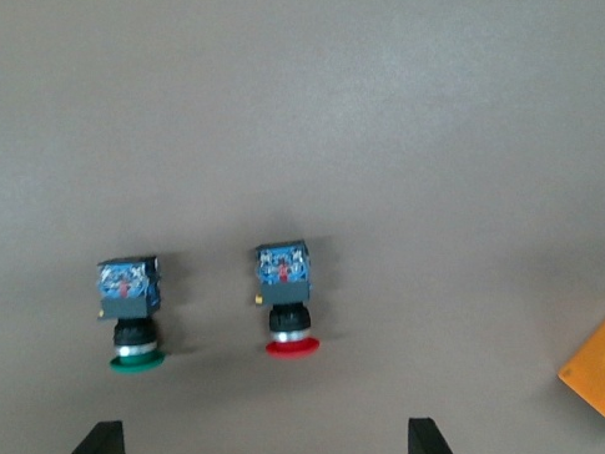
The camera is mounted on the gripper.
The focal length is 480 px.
Prompt: Camera distance of the spot at (285,130) (centimetres)?
Response: roughly 34 cm

Prompt: What is the distance between the camera and the spot at (25,231) (centimetres)?
Response: roughly 35 cm

Prompt: What's the depth of the spot at (378,190) in this frame (centimetres)?
Response: roughly 34 cm

Prompt: How far away does the spot at (298,399) sit from the point where this was shot (centimetres)?
Response: roughly 36 cm

Prompt: the depth at the spot at (127,59) (centimetres)?
Response: roughly 33 cm

Prompt: Tell me how far into the scene the spot at (528,359) sits, measured from the camera. Answer in centimetres.
Response: roughly 35 cm

